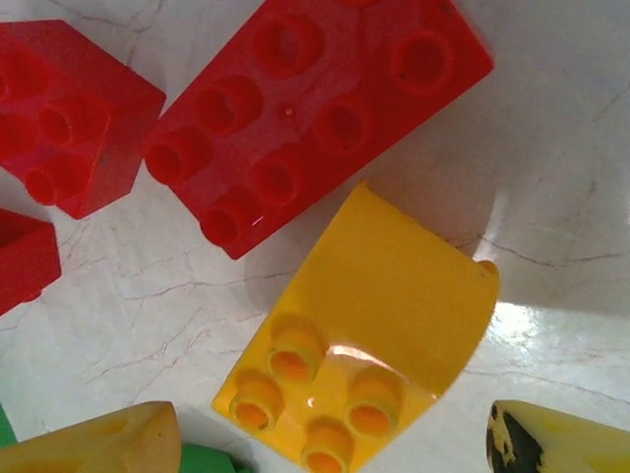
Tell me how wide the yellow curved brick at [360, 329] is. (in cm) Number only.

3.3

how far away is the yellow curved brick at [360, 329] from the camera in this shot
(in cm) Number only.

8.5

